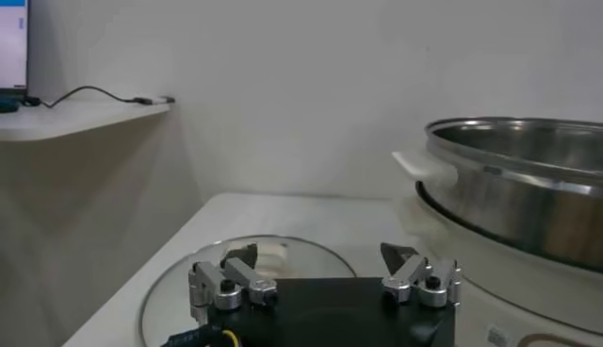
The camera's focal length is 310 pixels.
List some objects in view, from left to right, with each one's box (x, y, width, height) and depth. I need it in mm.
- white wall shelf: [0, 100, 170, 41]; 477 mm
- white electric cooker: [65, 194, 538, 153]; 576 mm
- glass pot lid: [139, 236, 216, 111]; 385 mm
- stainless steel steamer pot: [394, 118, 209, 155]; 229 mm
- white electric cooker: [397, 196, 206, 151]; 263 mm

